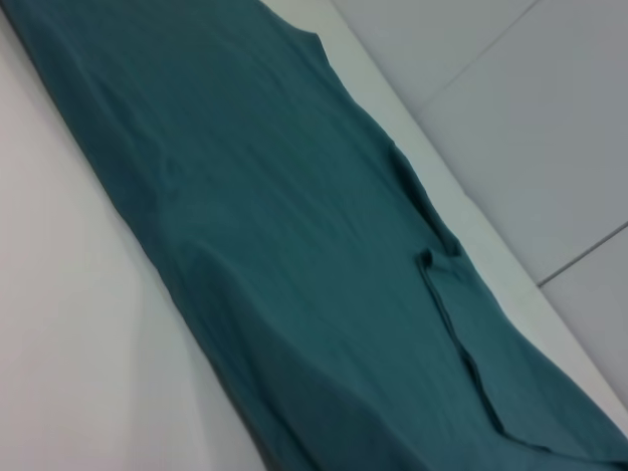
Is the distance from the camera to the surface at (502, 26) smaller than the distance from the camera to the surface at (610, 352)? no
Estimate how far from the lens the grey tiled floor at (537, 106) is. roughly 100.3cm
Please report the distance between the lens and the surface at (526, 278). roughly 92.6cm
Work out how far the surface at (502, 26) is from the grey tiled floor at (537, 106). roughly 16.4cm
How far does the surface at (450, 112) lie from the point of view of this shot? roughly 109.5cm
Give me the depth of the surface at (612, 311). roughly 88.8cm
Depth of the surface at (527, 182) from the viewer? roughly 99.2cm
